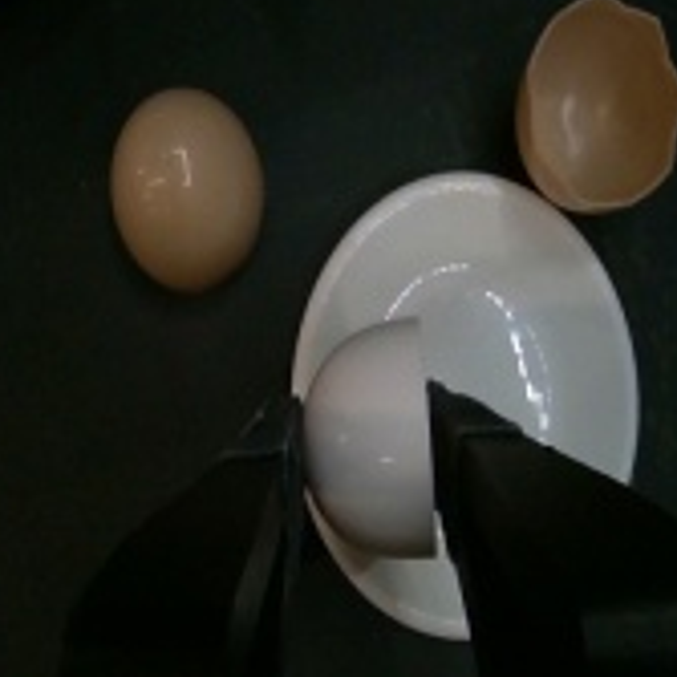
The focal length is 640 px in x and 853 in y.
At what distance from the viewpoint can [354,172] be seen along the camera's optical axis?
0.232 meters

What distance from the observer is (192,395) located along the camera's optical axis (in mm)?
223

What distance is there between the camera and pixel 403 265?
0.219 meters

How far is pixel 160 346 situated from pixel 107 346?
1.8 centimetres

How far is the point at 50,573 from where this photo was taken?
0.216 meters

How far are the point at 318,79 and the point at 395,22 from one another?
0.111 ft

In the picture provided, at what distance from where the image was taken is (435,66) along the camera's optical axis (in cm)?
23.8

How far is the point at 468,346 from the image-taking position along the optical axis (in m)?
0.222

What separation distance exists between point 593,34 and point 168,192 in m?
0.148

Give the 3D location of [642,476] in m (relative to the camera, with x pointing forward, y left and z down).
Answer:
(0.224, -0.107, 0.037)

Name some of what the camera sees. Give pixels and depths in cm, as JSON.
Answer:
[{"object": "brown whole egg", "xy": [188, 180], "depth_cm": 19.7}, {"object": "small white plate", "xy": [524, 338], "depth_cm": 22.2}]

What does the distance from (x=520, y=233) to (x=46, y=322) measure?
6.58 inches

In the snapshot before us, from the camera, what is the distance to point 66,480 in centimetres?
21.8

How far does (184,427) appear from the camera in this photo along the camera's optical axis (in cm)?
22.2

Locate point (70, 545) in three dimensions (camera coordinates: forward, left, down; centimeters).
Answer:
(21.7, 9.2, 5.3)
